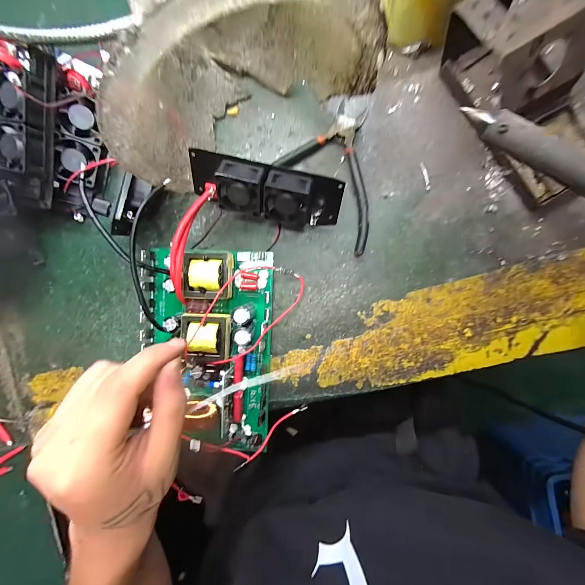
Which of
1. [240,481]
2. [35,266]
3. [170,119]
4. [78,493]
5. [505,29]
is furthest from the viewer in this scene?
[240,481]

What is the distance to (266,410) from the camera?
0.31 meters

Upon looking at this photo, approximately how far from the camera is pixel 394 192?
0.30 meters

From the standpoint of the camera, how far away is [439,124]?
291mm

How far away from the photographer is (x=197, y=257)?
279 millimetres

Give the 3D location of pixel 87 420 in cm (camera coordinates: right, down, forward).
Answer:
(-10.9, 6.8, 15.7)

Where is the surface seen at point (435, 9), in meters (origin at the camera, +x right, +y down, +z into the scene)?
(0.121, -0.239, 0.249)

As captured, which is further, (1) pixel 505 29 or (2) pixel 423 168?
(2) pixel 423 168

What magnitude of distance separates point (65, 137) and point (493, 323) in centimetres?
45.3

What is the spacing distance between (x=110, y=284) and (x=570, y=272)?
1.545 feet

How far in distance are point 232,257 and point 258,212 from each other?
0.168 ft

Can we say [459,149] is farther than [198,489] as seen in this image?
No

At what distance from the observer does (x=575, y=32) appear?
8.28 inches

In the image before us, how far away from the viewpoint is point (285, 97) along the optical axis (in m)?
0.30

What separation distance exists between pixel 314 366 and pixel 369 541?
0.15 metres

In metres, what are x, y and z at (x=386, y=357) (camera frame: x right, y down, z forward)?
(0.096, 0.066, 0.303)

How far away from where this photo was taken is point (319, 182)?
280 mm

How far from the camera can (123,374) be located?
0.16m

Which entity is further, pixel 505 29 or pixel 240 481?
pixel 240 481

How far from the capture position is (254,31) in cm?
27.9

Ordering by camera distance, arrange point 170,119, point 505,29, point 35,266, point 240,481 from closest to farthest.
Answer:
point 505,29
point 170,119
point 35,266
point 240,481

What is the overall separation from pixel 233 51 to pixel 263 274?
0.723 feet

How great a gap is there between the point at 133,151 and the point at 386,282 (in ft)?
0.82
